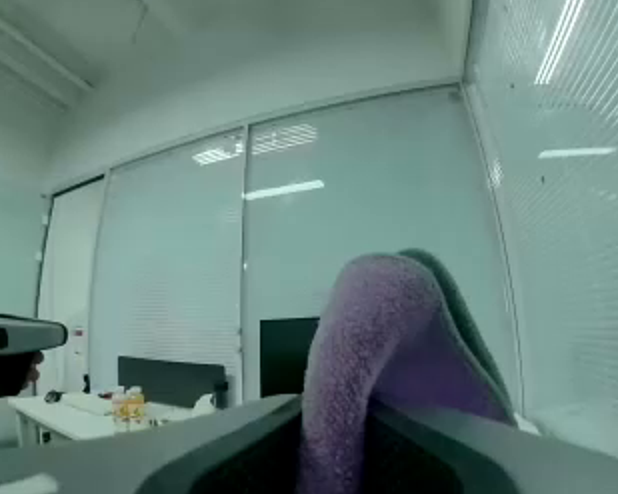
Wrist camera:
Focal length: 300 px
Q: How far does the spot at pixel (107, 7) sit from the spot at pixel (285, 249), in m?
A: Around 2.686 m, point to point.
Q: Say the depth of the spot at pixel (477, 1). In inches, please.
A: It's 37.8 in away.
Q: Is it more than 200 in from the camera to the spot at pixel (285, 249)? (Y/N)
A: N.
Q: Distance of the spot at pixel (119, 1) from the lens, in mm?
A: Somewhere near 1974 mm.
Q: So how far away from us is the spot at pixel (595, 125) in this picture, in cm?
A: Estimated at 52.9 cm.
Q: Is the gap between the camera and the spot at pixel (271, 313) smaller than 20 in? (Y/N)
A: N.
